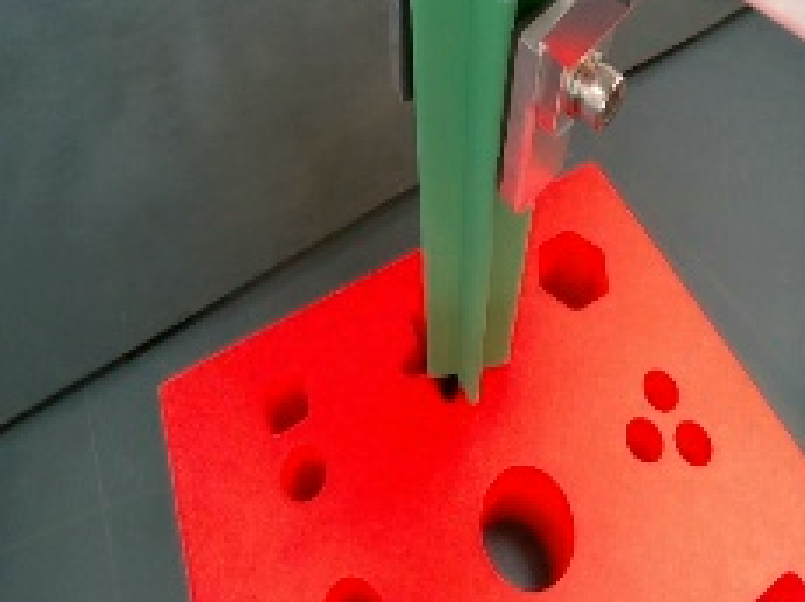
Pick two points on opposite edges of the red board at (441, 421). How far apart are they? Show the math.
True size ≈ 25.5 cm
Endpoints: (166, 421), (778, 421)
Size in pixels = 778 - 166 = 612 px
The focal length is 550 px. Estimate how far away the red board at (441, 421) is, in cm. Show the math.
Distance from the camera = focal length · true size / size in pixels = 550 · 25.5 / 612 = 22.9 cm
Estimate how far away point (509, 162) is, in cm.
13.4
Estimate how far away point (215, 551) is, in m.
0.200
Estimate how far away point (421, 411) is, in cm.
22.9
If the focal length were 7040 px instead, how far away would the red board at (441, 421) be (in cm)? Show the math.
Distance from the camera = focal length · true size / size in pixels = 7040 · 25.5 / 612 = 293.3 cm
